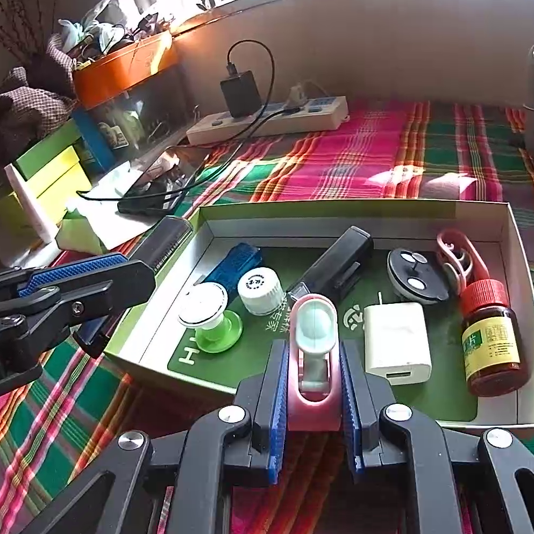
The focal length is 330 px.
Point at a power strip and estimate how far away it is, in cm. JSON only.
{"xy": [322, 113], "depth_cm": 40.4}
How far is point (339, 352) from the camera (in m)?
0.112
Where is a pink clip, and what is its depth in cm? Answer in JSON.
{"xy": [316, 412], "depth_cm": 10.0}
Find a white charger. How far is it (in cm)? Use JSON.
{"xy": [397, 339], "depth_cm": 15.9}
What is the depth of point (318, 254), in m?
0.245
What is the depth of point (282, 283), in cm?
23.3
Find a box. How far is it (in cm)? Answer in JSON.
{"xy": [149, 336], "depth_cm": 21.6}
